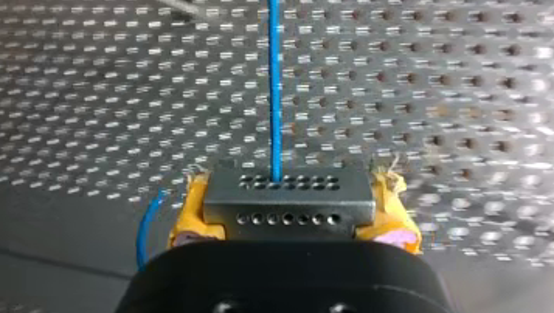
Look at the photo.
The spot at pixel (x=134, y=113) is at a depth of 14.8 inches.
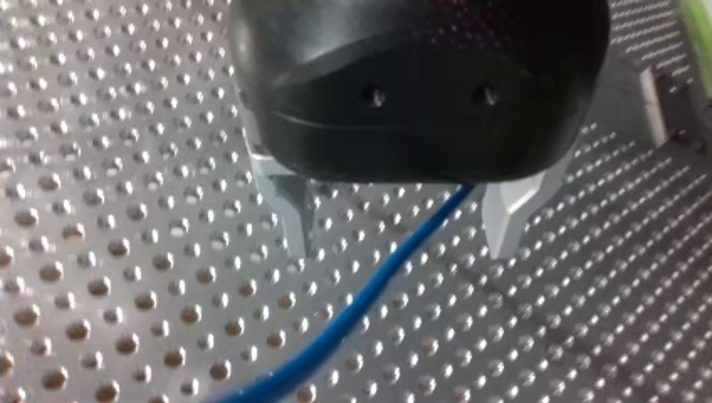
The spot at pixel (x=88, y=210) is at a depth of 9.3 inches.
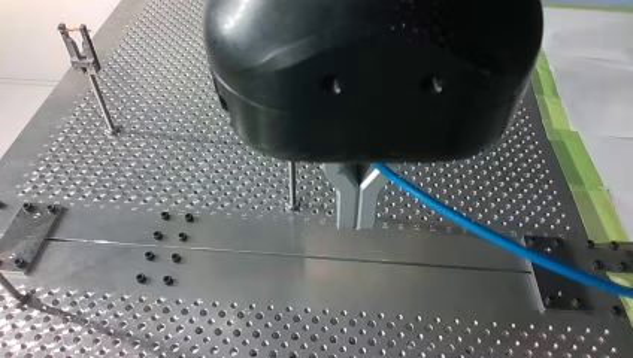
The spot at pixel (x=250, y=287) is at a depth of 20.1 inches.
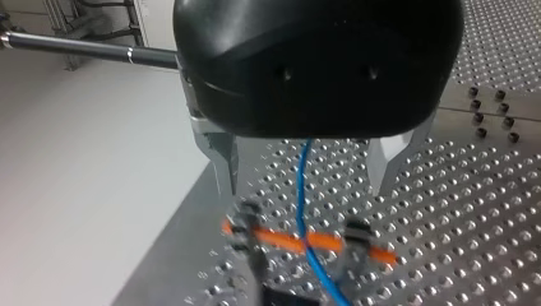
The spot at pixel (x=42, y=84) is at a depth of 77.2 inches.
